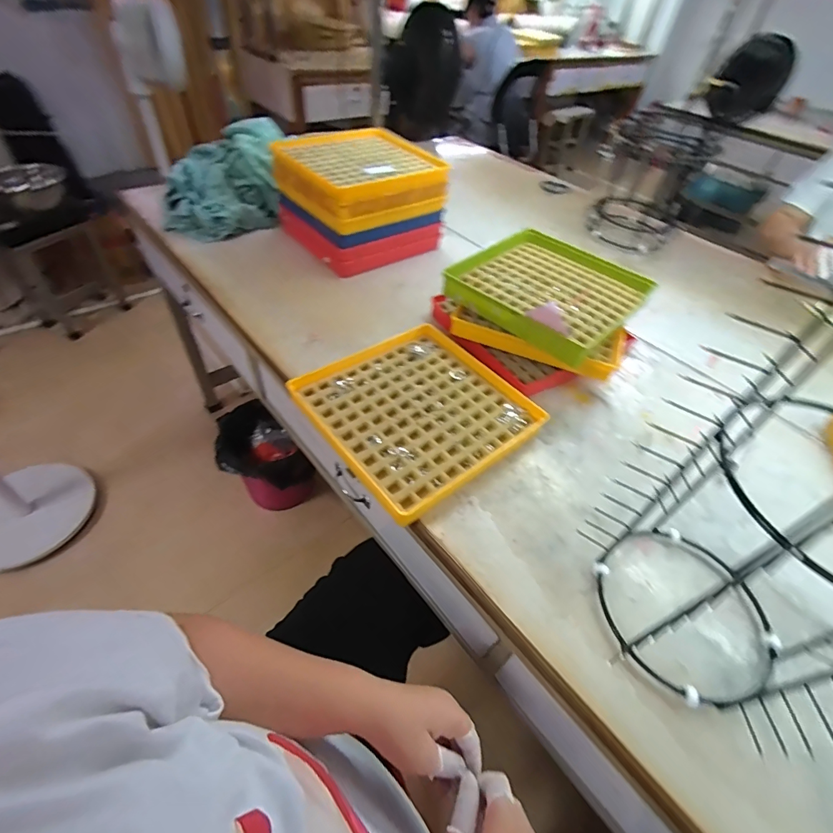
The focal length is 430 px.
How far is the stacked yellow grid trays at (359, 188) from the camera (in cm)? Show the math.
Edge pixels: (276, 185), (448, 168)
True size ≈ 36.6 cm
Size in pixels = √((448 - 276)² + (185 - 168)²) = 173 px
Depth = focal length · true size / size in pixels = 430 · 36.6 / 173 = 91.0 cm
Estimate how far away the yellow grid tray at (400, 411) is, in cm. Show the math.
Edge pixels: (365, 349), (471, 481)
True size ≈ 24.8 cm
Size in pixels = √((471 - 365)² + (481 - 349)²) = 169 px
Depth = focal length · true size / size in pixels = 430 · 24.8 / 169 = 63.1 cm
